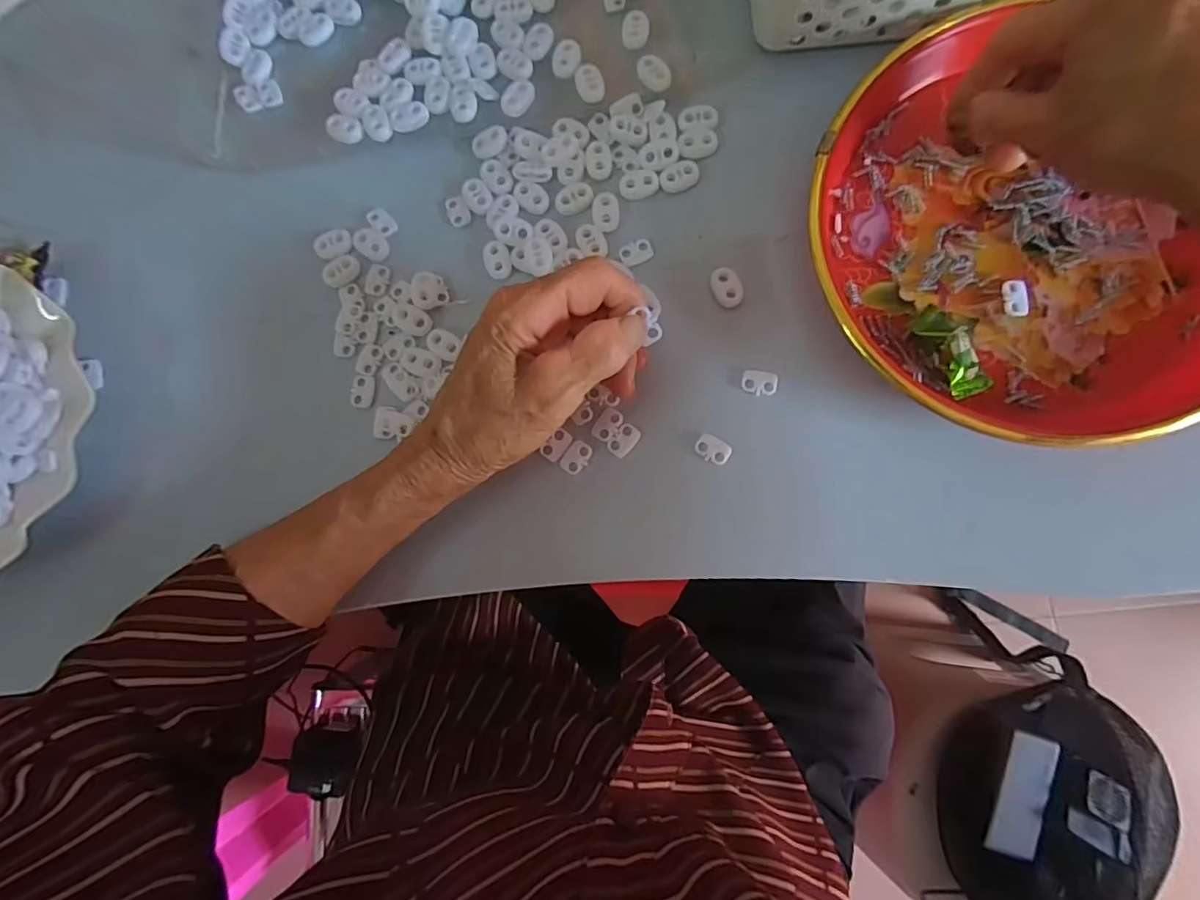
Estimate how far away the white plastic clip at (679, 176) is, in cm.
30.4
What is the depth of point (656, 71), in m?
0.297
